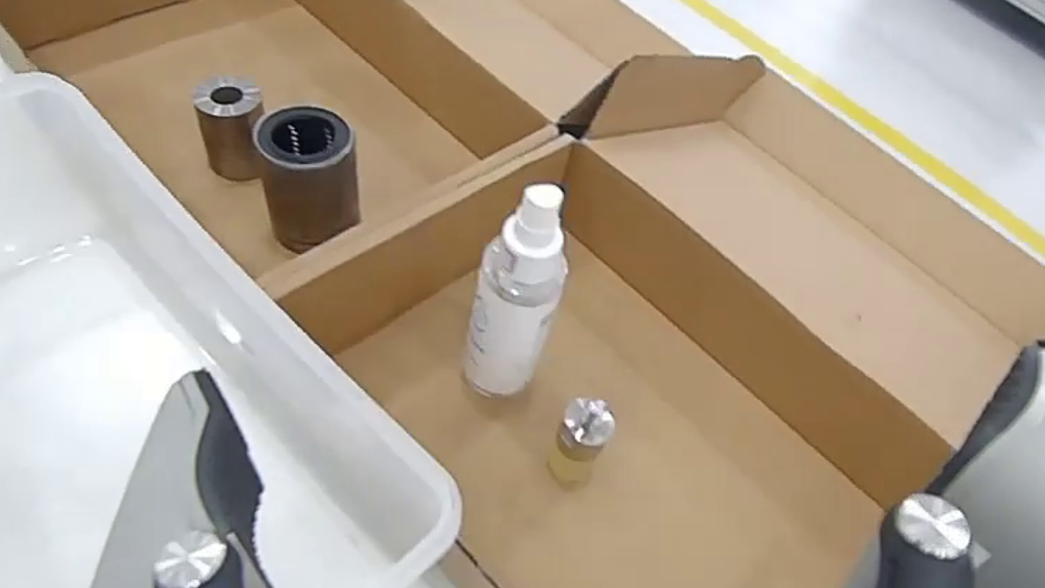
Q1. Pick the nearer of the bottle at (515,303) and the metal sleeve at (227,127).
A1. That would be the bottle.

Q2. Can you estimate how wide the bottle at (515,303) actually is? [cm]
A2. About 3.9 cm across.

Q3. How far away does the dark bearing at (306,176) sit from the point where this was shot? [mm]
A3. That's 347 mm.

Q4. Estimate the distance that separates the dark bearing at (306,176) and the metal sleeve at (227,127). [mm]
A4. 80 mm

